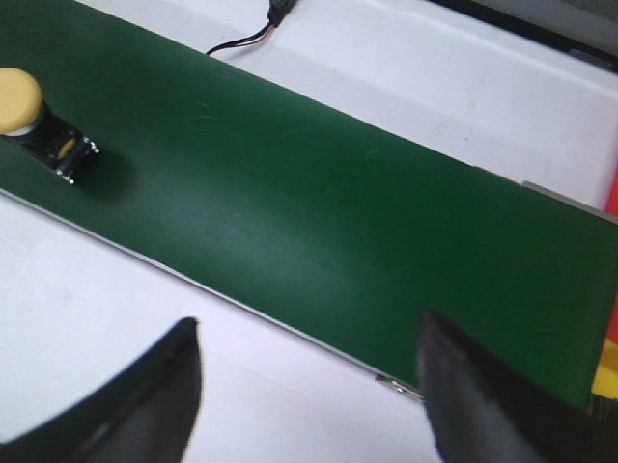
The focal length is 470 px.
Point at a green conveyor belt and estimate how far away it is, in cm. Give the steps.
Position in the image: (340, 227)
Opposite edges: (66, 119), (601, 340)
Apparent span = √((601 - 66)² + (340 - 119)²) = 579 px
Real span ≈ 37.3 cm
Distance = focal length · real span / apparent span = 470 · 37.3 / 579 = 30.3 cm
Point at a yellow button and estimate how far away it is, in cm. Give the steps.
Position in the image: (20, 89)
Opposite edges: (21, 70), (21, 127)
Apparent span = 127 - 70 = 57 px
Real span ≈ 3.0 cm
Distance = focal length · real span / apparent span = 470 · 3.0 / 57 = 24.7 cm
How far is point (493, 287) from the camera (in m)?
0.295
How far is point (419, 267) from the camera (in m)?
0.299
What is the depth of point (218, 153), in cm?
32.0
